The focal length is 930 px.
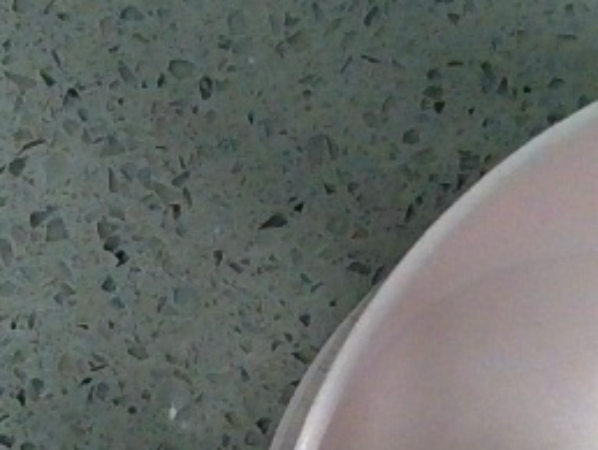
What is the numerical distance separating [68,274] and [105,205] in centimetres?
1.1

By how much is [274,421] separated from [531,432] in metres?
0.037

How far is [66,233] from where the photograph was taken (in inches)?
4.84

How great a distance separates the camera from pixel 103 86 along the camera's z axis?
12.6 centimetres

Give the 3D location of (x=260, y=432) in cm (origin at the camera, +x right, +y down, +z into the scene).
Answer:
(-0.5, 2.9, 12.7)

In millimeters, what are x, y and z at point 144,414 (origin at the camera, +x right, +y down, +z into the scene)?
(-21, 26, 123)

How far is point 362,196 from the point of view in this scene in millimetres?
133

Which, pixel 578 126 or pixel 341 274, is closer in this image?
pixel 578 126

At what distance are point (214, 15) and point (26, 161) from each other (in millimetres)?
33

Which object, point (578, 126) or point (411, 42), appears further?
point (411, 42)

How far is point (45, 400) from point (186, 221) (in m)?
0.031

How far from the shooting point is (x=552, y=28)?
5.57 inches

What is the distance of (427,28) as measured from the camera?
13.7 centimetres

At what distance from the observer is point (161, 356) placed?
0.125m

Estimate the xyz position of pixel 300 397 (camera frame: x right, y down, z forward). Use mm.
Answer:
(0, 22, 115)

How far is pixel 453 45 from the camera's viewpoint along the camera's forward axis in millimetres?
138

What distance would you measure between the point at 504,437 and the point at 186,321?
0.048 meters

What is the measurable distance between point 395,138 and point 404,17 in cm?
1.7

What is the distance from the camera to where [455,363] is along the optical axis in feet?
0.427

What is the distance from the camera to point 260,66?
0.131m
